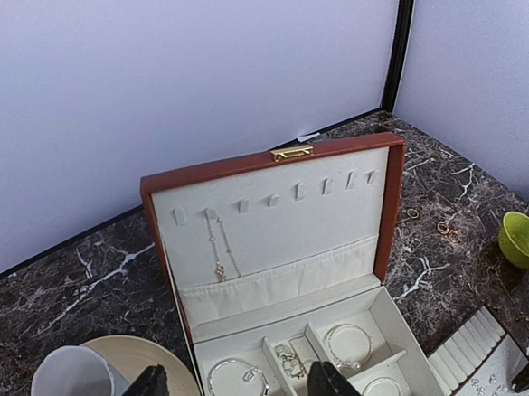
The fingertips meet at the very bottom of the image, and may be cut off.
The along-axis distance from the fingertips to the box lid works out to nineteen centimetres.
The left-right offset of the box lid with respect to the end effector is six centimetres to the right.
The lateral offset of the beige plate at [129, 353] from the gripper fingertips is twelve centimetres to the left.
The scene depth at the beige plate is thirty-three centimetres.
